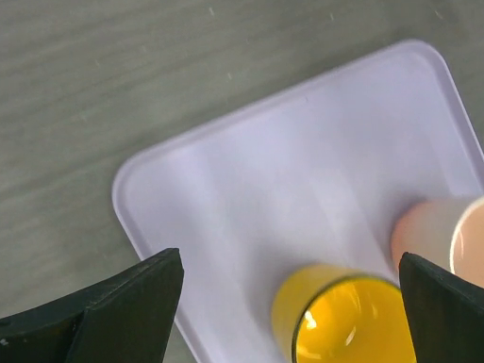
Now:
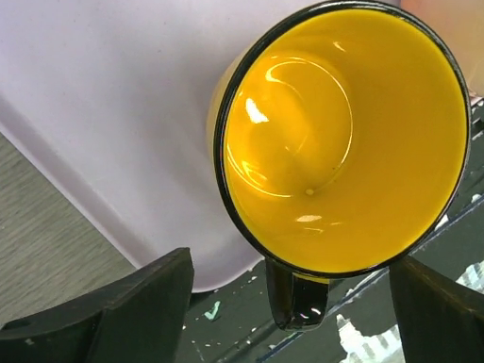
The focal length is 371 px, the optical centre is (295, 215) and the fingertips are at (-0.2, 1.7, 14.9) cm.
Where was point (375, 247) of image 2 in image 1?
out of view
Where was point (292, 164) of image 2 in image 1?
[322, 337]
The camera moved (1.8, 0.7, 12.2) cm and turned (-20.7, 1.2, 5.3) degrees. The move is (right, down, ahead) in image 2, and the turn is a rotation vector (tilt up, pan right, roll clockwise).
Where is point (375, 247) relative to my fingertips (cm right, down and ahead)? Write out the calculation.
Match in image 1: out of view, so can't triangulate
Depth ≈ 14.3 cm
Right of the camera = (x - centre x) · depth / focal length = (375 - 295) · 14.3 / 371 = 3.1 cm
Down from the camera = (y - centre y) · depth / focal length = (247 - 215) · 14.3 / 371 = 1.2 cm
From the fingertips = (right, down, depth) - fingertips = (3.1, 1.2, 14.3) - (-0.2, 1.7, 14.9) = (3.3, -0.5, -0.6) cm
If I closed now, would that point be between the fingertips? maybe
